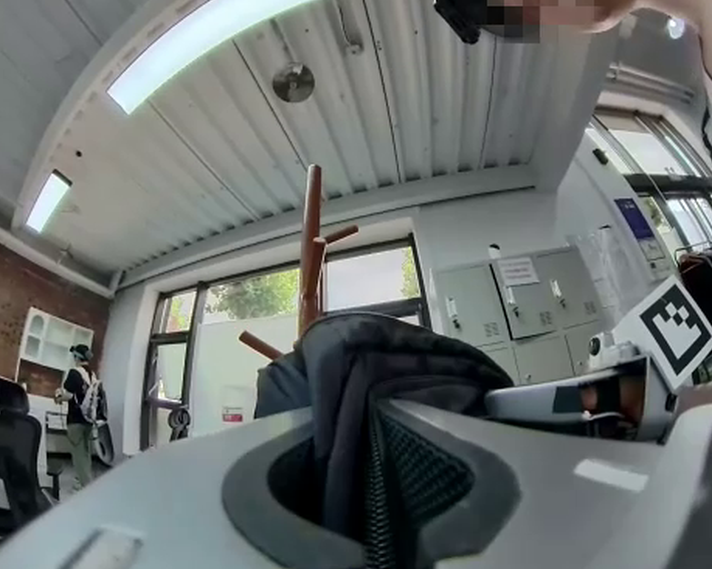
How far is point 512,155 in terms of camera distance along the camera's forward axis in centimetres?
175.4

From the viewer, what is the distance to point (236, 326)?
254.8 centimetres

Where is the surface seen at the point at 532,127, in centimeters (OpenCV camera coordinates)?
(146.8, -133.5, 145.4)

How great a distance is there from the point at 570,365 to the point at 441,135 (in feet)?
6.011

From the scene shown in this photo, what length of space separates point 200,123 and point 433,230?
2.050m

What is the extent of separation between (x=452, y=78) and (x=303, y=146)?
1.191m

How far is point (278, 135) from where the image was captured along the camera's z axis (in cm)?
155.9

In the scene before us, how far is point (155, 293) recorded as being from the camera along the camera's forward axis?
3055mm

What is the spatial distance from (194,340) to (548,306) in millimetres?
3502

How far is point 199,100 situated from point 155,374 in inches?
135.40

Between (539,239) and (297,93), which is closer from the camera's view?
(297,93)

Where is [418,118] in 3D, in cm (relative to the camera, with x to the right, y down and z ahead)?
(44.9, -124.3, 150.1)

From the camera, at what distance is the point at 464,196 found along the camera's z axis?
1.996 m

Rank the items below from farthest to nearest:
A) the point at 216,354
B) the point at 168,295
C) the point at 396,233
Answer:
the point at 168,295 > the point at 216,354 > the point at 396,233

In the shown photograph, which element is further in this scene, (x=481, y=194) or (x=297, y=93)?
(x=481, y=194)

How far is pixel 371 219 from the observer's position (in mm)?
2150

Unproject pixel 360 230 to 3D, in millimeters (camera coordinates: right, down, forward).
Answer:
(42, -518, 2192)

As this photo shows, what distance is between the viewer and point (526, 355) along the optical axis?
0.977 m

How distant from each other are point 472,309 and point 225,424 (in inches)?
69.58

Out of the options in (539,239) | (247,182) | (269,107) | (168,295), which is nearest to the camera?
(269,107)

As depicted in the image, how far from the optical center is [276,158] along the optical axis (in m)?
1.752

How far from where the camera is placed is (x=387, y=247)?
7.771 feet
